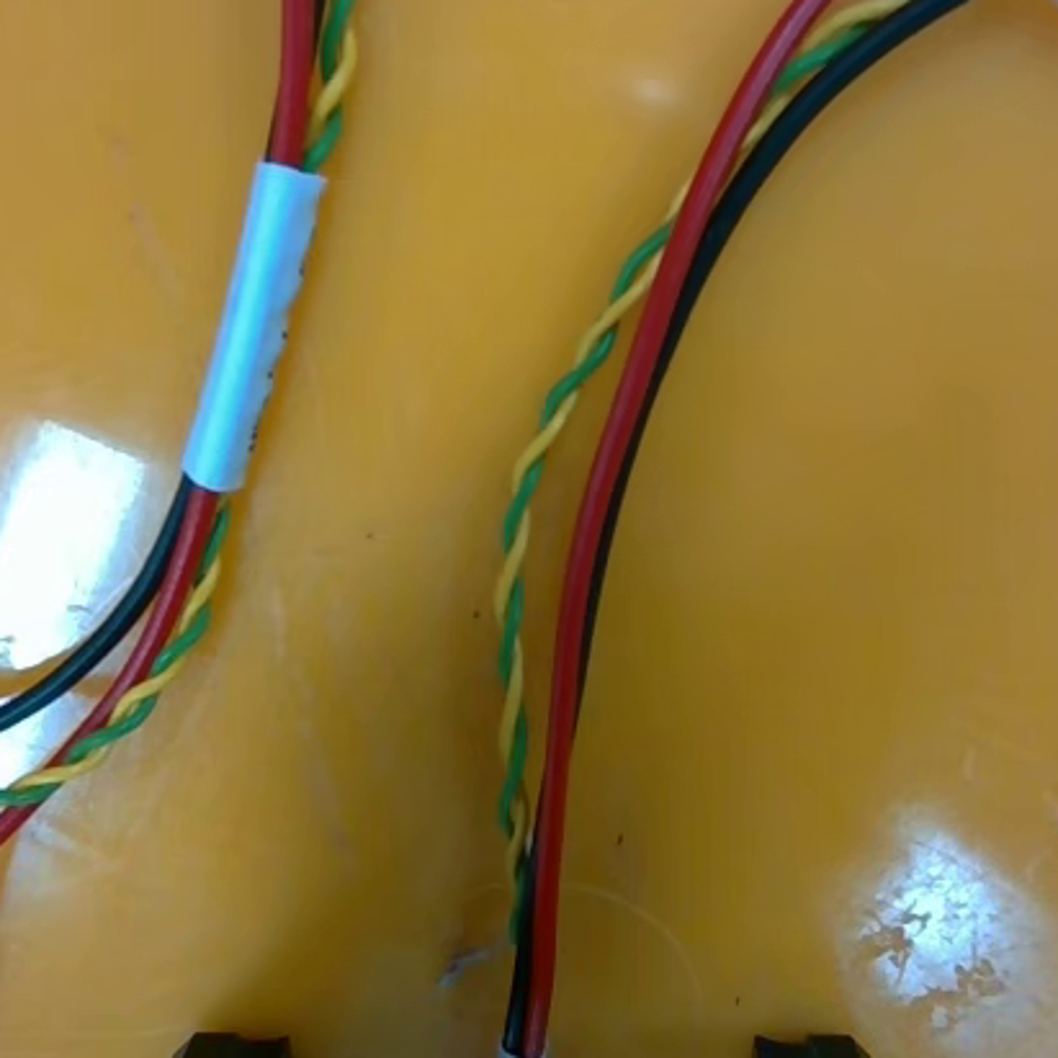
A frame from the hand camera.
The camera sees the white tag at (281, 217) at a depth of 6.9 cm.
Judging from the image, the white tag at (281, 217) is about 2.3 cm long.
